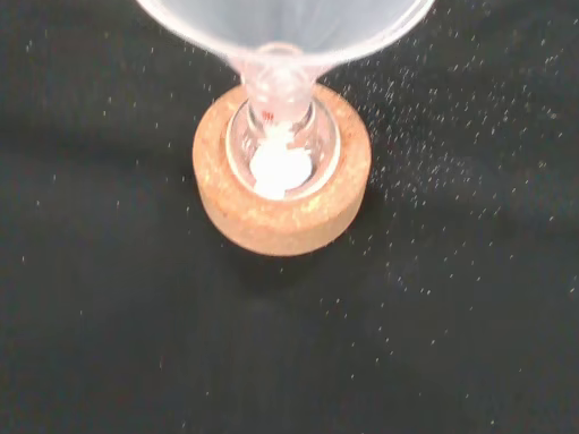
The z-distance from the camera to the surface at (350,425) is 0.285 m.
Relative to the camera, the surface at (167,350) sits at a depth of 0.296 m.
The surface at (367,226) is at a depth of 0.323 m.
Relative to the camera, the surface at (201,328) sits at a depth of 0.301 m.
